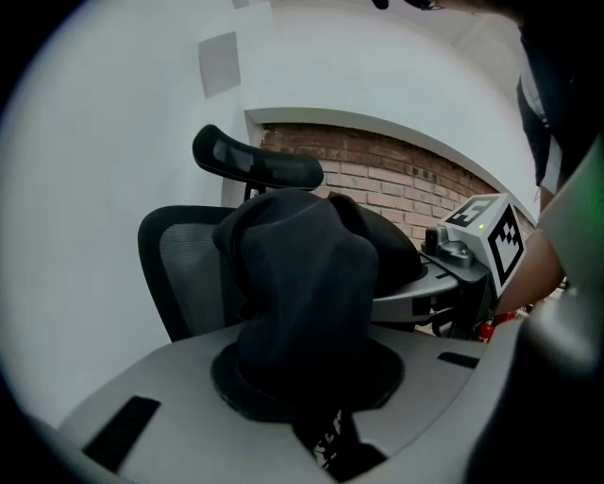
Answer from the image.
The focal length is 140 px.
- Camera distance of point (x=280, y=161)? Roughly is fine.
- Approx. 0.39 m
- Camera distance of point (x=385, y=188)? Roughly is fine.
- Approx. 0.56 m
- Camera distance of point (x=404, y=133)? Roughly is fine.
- Approx. 0.43 m
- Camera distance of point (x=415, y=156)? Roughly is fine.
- Approx. 0.54 m
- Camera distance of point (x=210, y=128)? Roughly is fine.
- Approx. 0.24 m
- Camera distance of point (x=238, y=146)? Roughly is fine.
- Approx. 0.34 m
